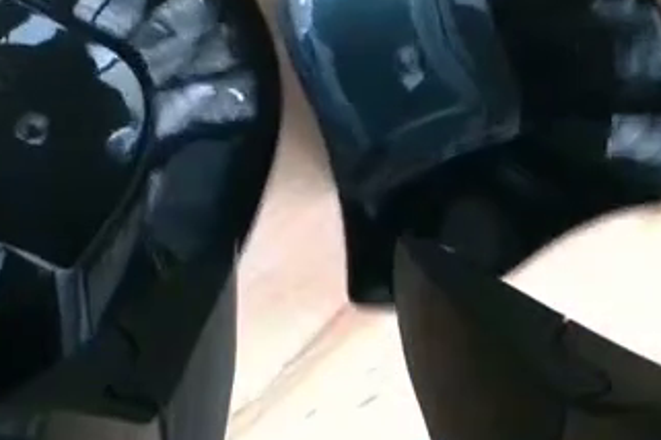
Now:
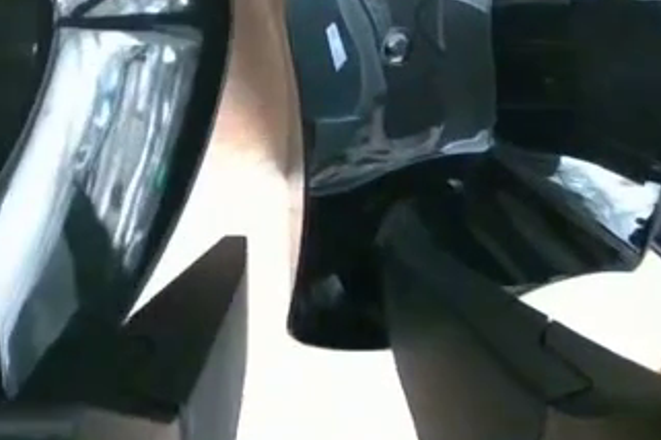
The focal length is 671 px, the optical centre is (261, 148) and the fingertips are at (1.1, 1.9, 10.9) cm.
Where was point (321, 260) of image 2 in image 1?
[364, 239]
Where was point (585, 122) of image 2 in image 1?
[597, 86]
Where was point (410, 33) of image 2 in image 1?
[419, 45]
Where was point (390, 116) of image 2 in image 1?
[414, 118]
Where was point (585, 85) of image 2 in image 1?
[588, 54]
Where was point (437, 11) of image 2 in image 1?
[437, 21]
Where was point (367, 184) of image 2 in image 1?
[401, 179]
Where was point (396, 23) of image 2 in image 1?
[404, 40]
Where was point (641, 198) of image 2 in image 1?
[660, 141]
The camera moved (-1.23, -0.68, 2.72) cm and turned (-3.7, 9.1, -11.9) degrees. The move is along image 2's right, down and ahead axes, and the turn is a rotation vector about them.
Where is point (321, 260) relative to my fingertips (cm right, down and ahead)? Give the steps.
Same point in image 1: (364, 239)
Lens distortion: small
Without the rotation = (364, 239) rotated by (3.7, -9.1, 11.9) degrees = (241, 203)
Parallax in x = 241 − 321 = -80 px
Pixels from centre = 241 − 261 = -20 px
Depth = (focal length × move right − pixels from centre × move ahead) ÷ parallax = (671 × (-1.23) − (-20) × 2.72) ÷ (-80) = (-825.33 − (-54.4)) ÷ (-80) = -770.93 ÷ (-80) = 9.6 cm
Right of the camera = (x − centre x) × depth ÷ focal length = (321 − 261) × 9.6 ÷ 671 = 0.9 cm
Down from the camera = (y − centre y) × depth ÷ focal length = (260 − 148) × 9.6 ÷ 671 = 1.6 cm
From the fingertips = (right, down, depth) − fingertips = (0.9, 1.6, 9.6) − (1.1, 1.9, 10.9) = (-0.2, -0.3, -1.3) cm
Would closing now pinch that exact spot? yes
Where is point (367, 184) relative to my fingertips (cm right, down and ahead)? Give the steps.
Same point in image 1: (401, 179)
Lens distortion: small
Without the rotation = (401, 179) rotated by (3.7, -9.1, 11.9) degrees = (288, 152)
Parallax in x = 288 − 367 = -79 px
Pixels from centre = 288 − 261 = 27 px
Depth = (focal length × move right − pixels from centre × move ahead) ÷ parallax = (671 × (-1.23) − 27 × 2.72) ÷ (-79) = (-825.33 − 73.44) ÷ (-79) = -898.77 ÷ (-79) = 11.4 cm
Right of the camera = (x − centre x) × depth ÷ focal length = (367 − 261) × 11.4 ÷ 671 = 1.8 cm
Down from the camera = (y − centre y) × depth ÷ focal length = (184 − 148) × 11.4 ÷ 671 = 0.6 cm
From the fingertips = (right, down, depth) − fingertips = (1.8, 0.6, 11.4) − (1.1, 1.9, 10.9) = (0.7, -1.3, 0.5) cm
Would closing now pinch that exact spot? maybe
